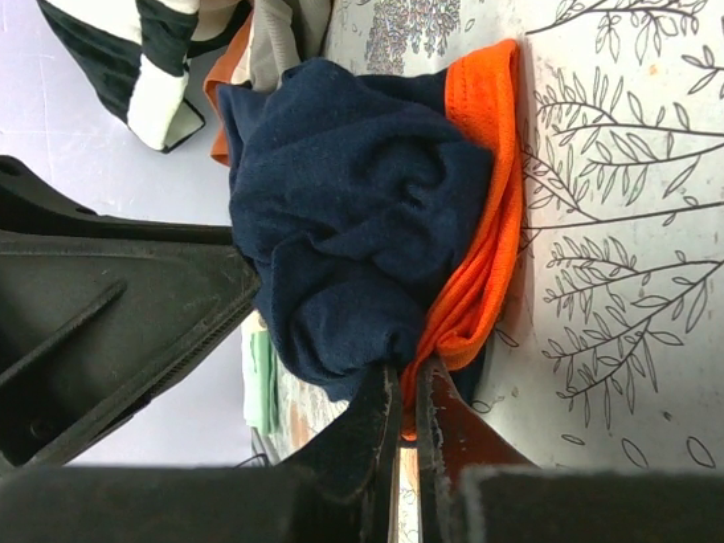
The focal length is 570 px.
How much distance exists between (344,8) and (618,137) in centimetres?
21.9

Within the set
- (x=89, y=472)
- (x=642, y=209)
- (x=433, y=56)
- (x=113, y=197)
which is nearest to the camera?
(x=89, y=472)

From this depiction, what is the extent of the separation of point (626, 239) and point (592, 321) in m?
0.019

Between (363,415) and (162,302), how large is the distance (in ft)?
0.247

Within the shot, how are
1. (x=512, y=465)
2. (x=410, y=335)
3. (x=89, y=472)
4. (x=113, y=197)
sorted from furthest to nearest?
(x=113, y=197)
(x=410, y=335)
(x=512, y=465)
(x=89, y=472)

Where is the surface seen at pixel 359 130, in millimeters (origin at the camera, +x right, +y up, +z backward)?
(0, 33, -137)

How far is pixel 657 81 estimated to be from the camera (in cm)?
9.8

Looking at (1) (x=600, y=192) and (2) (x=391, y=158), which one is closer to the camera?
(1) (x=600, y=192)

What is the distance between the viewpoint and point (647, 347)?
100 mm

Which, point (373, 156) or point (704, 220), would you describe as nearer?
point (704, 220)

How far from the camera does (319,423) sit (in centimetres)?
36.1

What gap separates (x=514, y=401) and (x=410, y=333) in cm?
3.6

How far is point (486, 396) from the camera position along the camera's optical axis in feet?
0.516

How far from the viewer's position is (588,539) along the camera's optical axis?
0.098 feet

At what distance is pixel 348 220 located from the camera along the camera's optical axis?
0.141m

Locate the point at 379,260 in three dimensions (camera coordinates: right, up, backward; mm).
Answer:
(5, 3, -141)

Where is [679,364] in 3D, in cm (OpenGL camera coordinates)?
(5.5, -1.6, -9.3)

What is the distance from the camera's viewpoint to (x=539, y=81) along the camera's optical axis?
0.133m

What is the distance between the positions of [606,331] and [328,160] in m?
0.073

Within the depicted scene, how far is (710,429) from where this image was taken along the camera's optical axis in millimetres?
87

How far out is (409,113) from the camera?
13.7 cm

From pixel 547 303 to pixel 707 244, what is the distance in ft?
0.151

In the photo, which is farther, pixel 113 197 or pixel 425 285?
pixel 113 197
